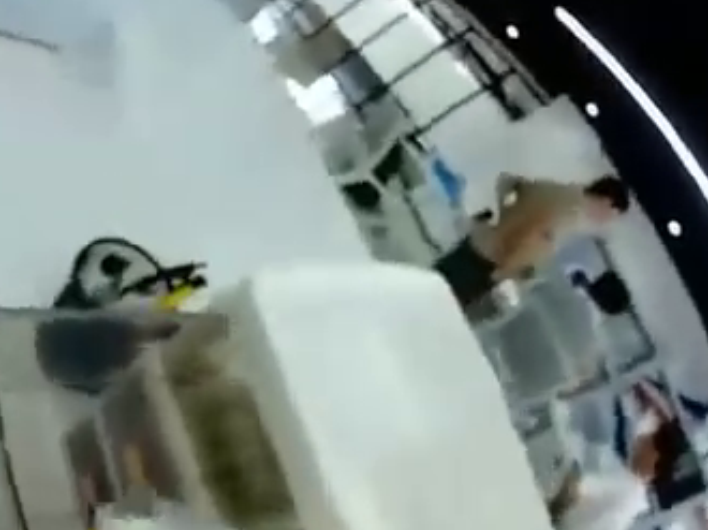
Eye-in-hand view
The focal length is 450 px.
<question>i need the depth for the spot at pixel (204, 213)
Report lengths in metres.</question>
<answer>0.60 meters</answer>
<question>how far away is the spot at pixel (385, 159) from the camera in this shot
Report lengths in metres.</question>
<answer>2.21 meters</answer>
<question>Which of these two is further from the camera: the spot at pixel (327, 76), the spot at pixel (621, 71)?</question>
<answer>the spot at pixel (327, 76)</answer>
